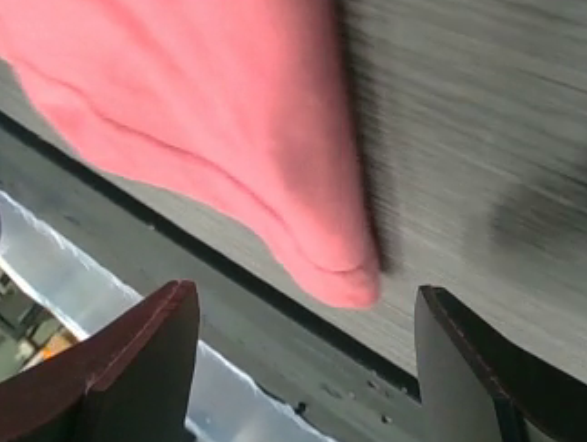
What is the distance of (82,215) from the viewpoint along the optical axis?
394mm

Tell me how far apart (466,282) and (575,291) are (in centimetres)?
3.0

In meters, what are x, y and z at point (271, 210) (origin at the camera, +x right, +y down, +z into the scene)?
(-0.005, -0.003, 0.180)

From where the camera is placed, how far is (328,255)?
16.8 cm

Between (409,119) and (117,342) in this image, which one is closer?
(117,342)

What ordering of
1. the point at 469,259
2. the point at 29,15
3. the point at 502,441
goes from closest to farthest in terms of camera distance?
the point at 502,441 → the point at 469,259 → the point at 29,15

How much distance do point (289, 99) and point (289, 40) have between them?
13mm

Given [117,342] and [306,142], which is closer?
[117,342]

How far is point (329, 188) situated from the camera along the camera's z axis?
15.2 centimetres

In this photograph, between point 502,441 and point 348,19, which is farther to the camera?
point 348,19

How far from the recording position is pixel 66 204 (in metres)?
0.402

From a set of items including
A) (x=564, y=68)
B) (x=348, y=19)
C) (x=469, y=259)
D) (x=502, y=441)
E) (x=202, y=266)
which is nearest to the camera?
(x=502, y=441)

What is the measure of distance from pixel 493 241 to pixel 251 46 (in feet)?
0.201

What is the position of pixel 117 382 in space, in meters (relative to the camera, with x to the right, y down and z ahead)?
(-0.022, 0.020, 0.090)

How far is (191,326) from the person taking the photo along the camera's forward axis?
0.144 meters

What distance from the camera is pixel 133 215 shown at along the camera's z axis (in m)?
0.325

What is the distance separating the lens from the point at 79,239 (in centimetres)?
44.3

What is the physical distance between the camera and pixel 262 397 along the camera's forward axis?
402 mm

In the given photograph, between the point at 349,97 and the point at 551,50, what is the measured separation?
50 mm

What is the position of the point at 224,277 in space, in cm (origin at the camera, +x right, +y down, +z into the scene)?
(-2.8, 2.3, 29.5)

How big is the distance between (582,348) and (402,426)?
13.3 centimetres

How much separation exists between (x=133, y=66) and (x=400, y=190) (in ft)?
0.259

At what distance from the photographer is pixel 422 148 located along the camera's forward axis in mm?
137
